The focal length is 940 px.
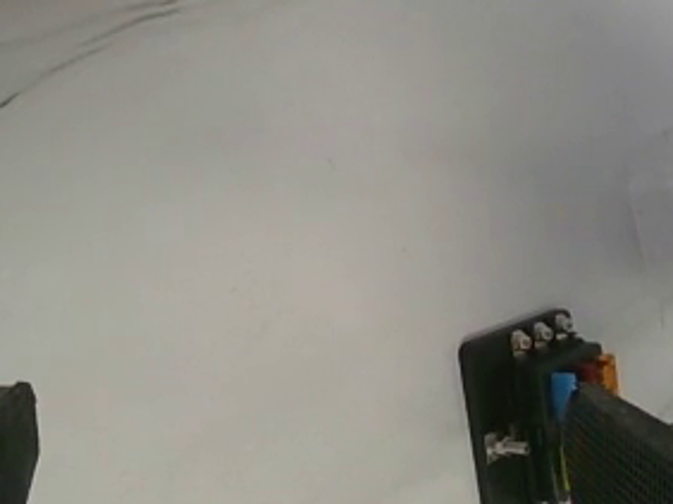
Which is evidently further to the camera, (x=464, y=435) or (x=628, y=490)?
(x=464, y=435)

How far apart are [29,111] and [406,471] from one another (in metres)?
0.187

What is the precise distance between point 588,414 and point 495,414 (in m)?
0.239

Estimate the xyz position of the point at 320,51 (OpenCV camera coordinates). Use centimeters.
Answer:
(-0.6, -7.0, 32.8)

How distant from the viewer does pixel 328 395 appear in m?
0.322

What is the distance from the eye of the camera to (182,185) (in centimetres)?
28.7

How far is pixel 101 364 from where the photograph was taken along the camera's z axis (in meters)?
0.266

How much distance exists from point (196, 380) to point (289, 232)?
0.199 ft

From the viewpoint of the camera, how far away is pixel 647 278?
464 millimetres

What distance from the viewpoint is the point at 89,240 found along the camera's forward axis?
0.265 m

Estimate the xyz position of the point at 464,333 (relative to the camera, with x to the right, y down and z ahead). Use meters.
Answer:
(0.050, 0.032, 0.371)

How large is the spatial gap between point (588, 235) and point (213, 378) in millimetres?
213

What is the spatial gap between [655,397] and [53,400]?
31.5 cm

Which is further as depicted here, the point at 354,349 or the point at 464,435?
the point at 464,435

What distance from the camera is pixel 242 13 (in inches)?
12.03

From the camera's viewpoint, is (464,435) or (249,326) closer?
(249,326)

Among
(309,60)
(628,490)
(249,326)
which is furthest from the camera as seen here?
(309,60)

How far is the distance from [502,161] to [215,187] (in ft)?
0.475

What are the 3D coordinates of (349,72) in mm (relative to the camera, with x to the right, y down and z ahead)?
(4, -64, 336)

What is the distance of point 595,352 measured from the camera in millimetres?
384

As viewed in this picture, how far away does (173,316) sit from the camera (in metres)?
0.282

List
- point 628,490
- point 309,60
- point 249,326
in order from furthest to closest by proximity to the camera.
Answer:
point 309,60
point 249,326
point 628,490

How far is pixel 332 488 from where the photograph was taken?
1.054ft
